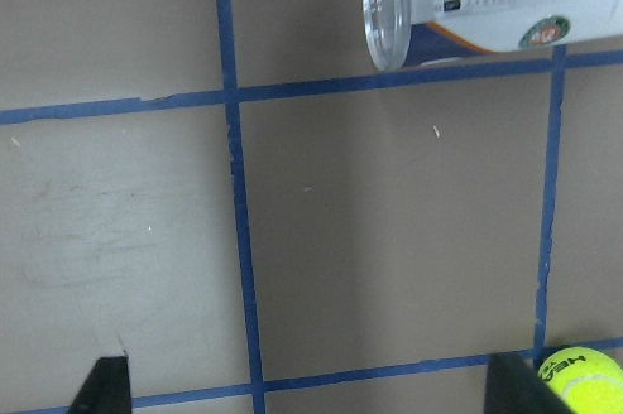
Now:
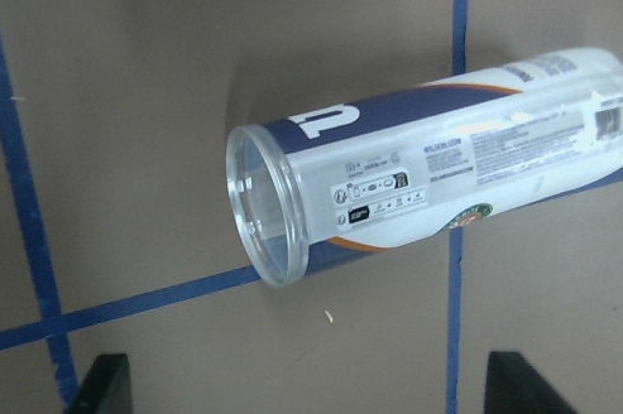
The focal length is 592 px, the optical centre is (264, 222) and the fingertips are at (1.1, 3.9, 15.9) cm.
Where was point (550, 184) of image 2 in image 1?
out of view
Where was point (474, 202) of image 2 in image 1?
[552, 13]
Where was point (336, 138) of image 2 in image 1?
out of view
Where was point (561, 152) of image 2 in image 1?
out of view
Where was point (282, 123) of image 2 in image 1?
out of view
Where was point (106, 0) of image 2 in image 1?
out of view
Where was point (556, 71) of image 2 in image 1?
out of view
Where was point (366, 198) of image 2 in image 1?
out of view
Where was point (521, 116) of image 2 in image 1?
out of view
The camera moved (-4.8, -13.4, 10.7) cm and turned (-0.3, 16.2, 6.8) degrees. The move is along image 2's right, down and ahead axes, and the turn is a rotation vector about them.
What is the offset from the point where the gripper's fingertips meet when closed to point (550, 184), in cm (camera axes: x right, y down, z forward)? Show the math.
Same point in image 1: out of view, so can't triangulate
Depth by eye: about 29.8 cm
Right of the camera = (x - centre x) * depth / focal length = (550 - 264) * 29.8 / 592 = 14.4 cm
Down from the camera = (y - centre y) * depth / focal length = (184 - 222) * 29.8 / 592 = -1.9 cm
Offset = (right, down, depth) - fingertips = (14.4, -1.9, 29.8) - (1.1, 3.9, 15.9) = (13.3, -5.8, 13.9) cm
If I closed now, would that point be between the fingertips? no
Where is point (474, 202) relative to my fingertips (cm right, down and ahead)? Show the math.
Same point in image 1: (552, 13)
Lens distortion: small
With the camera's turn undone = (552, 13) rotated by (0.3, -16.2, -6.8) degrees = (342, 6)
Disparity in y = 6 - 202 = -196 px
Pixels from centre = 6 - 222 = -216 px
Depth = (focal length * move down - pixels from centre * move ahead) / disparity = (592 * (-13.4) - (-216) * 10.7) / (-196) = (-7932.8 - (-2311.2)) / (-196) = -5621.6 / (-196) = 28.7 cm
Right of the camera = (x - centre x) * depth / focal length = (474 - 264) * 28.7 / 592 = 10.2 cm
Down from the camera = (y - centre y) * depth / focal length = (202 - 222) * 28.7 / 592 = -1.0 cm
Offset = (right, down, depth) - fingertips = (10.2, -1.0, 28.7) - (1.1, 3.9, 15.9) = (9.1, -4.9, 12.8) cm
If I closed now, would that point be between the fingertips? no
